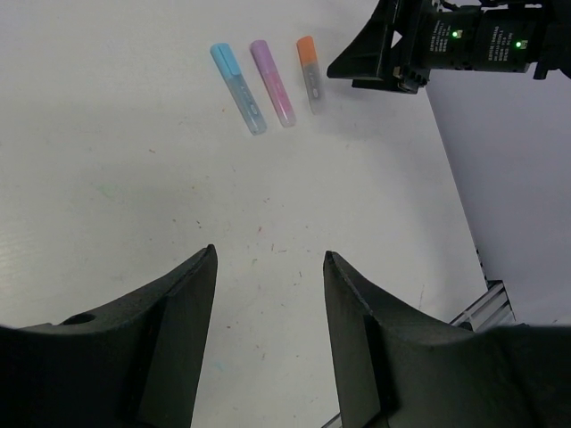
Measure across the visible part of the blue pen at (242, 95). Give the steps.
Actual size ≈ 11.9 cm
Edges: (217, 44), (262, 133)
Size in pixels = √((262 − 217)² + (133 − 44)²) = 100 px
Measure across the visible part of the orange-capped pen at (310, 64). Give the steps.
Actual size ≈ 11.1 cm
Edges: (304, 37), (320, 111)
Size in pixels = √((320 − 304)² + (111 − 37)²) = 76 px
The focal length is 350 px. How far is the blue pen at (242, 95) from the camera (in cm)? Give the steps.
Distance = focal length × actual size ÷ size in pixels = 350 × 11.9 ÷ 100 = 41.6 cm
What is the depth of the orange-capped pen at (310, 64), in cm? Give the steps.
Distance = focal length × actual size ÷ size in pixels = 350 × 11.1 ÷ 76 = 51.1 cm
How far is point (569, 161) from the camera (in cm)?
62.3
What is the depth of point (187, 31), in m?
0.42
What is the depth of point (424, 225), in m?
0.63
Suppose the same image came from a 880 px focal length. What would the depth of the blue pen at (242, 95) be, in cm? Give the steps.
Distance = focal length × actual size ÷ size in pixels = 880 × 11.9 ÷ 100 = 104.7 cm
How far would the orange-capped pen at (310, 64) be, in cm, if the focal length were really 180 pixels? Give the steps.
Distance = focal length × actual size ÷ size in pixels = 180 × 11.1 ÷ 76 = 26.3 cm
